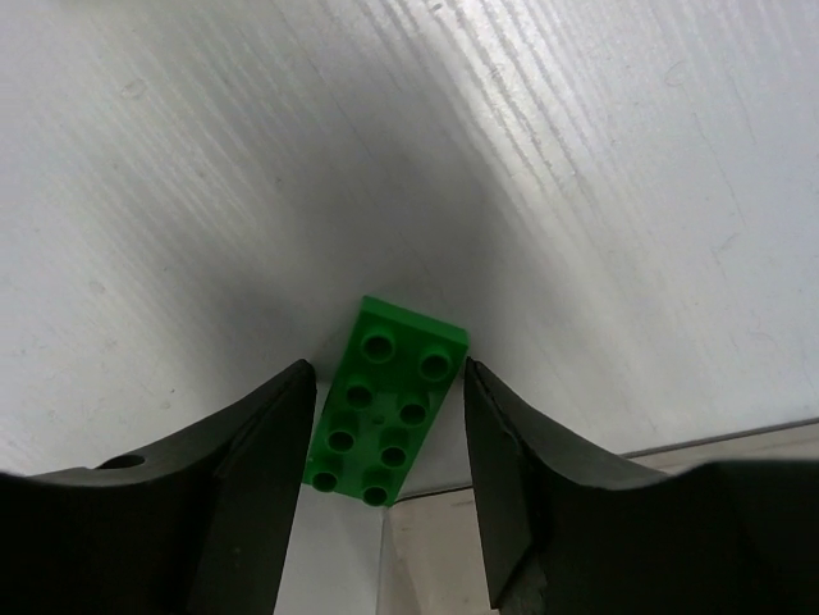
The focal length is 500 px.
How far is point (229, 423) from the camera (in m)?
0.093
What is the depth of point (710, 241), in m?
0.133
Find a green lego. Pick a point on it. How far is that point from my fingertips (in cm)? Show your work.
Where the fingertips would meet: pixel (388, 370), depth ≈ 14.9 cm
Green lego: pixel (405, 355), depth ≈ 13.9 cm
Ahead = object depth - fingertip depth = 13.9 - 14.9 = -1.0 cm
Right of the fingertips ≈ 0.5 cm
Down from the fingertips ≈ -0.5 cm
Straight-line distance = √(ahead² + right² + down²) = √((-1.0)² + 0.5² + (-0.5)²) = 1.2 cm
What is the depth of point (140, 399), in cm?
15.4
